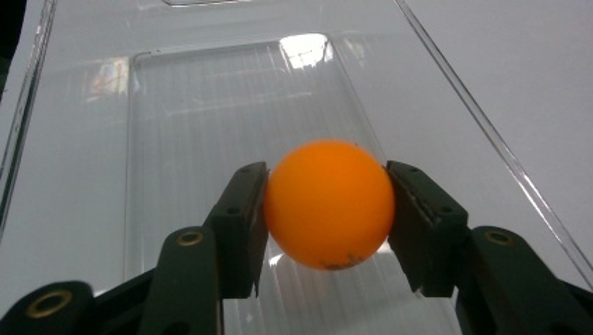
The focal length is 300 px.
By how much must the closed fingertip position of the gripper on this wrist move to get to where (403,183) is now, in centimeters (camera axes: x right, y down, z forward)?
(2.1, -0.3, -2.6)

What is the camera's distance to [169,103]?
0.681ft

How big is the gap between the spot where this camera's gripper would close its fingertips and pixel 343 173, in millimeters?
30

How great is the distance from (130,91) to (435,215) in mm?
214

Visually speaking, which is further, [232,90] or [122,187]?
[232,90]

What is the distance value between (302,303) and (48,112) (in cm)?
20.3

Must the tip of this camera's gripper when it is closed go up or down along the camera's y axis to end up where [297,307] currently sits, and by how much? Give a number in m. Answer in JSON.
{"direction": "down", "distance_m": 0.061}

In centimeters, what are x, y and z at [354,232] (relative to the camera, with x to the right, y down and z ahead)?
(1.5, 1.7, 8.1)

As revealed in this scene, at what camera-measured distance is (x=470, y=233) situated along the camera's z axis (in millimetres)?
69

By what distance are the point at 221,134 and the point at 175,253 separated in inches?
5.55

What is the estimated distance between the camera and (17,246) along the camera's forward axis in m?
0.16

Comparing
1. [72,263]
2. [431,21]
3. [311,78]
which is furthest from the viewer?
[431,21]

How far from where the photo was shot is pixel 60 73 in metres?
0.21

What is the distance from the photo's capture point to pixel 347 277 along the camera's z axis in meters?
0.16

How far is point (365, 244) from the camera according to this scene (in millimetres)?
82

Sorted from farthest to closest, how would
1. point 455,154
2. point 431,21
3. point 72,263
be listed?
1. point 431,21
2. point 455,154
3. point 72,263

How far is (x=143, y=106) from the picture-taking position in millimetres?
205

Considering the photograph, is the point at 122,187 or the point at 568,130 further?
the point at 568,130

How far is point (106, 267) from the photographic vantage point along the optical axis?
0.508 feet

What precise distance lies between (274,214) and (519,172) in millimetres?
185

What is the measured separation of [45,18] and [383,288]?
32.0cm

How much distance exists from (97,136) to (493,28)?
12.97 inches

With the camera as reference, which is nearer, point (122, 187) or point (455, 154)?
point (122, 187)

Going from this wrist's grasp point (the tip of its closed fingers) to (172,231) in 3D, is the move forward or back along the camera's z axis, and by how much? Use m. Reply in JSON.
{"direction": "forward", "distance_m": 0.052}

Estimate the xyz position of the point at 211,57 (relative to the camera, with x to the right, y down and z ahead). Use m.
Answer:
(-0.065, -0.084, 0.230)

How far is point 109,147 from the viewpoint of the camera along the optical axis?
18.9cm

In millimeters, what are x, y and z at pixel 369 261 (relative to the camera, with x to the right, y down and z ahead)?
(39, 50, 162)
